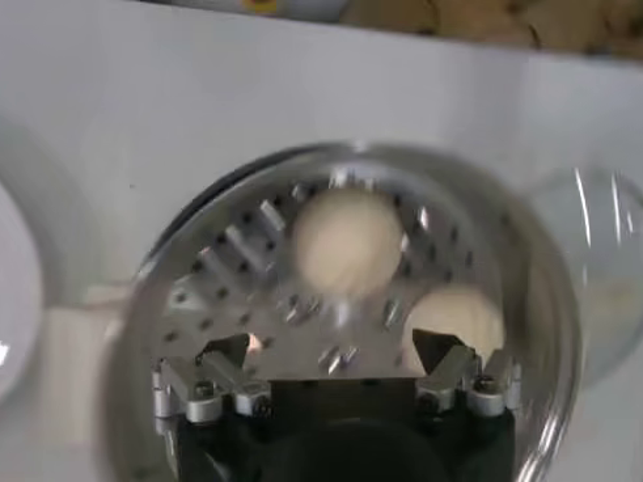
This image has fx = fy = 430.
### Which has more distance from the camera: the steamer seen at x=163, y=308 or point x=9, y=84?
point x=9, y=84

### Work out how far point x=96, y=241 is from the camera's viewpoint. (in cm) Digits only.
40.8

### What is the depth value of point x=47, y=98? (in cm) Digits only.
37.5

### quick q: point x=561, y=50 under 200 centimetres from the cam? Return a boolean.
True

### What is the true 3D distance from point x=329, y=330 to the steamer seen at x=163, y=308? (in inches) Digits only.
4.6

